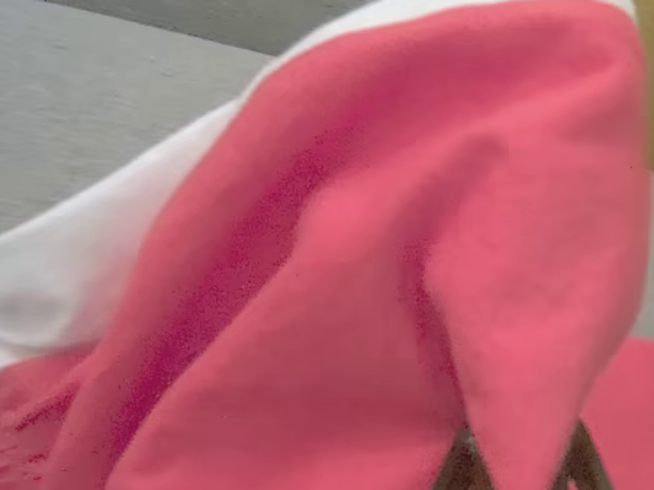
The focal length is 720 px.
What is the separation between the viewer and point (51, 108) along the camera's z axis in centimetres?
29.1

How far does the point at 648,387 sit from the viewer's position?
231mm

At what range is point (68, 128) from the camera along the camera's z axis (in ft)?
0.94

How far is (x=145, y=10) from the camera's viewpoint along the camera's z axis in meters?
0.43

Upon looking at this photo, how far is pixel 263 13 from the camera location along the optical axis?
17.13 inches
